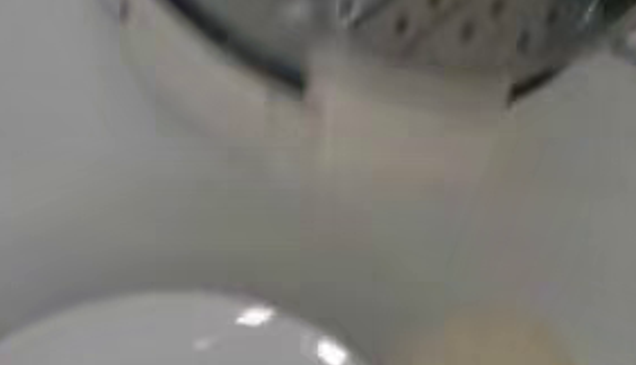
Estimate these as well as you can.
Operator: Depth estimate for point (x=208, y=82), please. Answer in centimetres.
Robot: 42.2 centimetres, roughly.
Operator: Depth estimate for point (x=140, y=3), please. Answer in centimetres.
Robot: 40.2 centimetres, roughly.
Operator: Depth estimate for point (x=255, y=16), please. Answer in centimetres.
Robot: 34.3 centimetres, roughly.
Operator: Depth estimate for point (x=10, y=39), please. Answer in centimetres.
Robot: 46.2 centimetres, roughly.
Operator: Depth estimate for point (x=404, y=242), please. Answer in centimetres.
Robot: 49.4 centimetres, roughly.
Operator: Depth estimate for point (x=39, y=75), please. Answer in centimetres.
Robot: 46.2 centimetres, roughly.
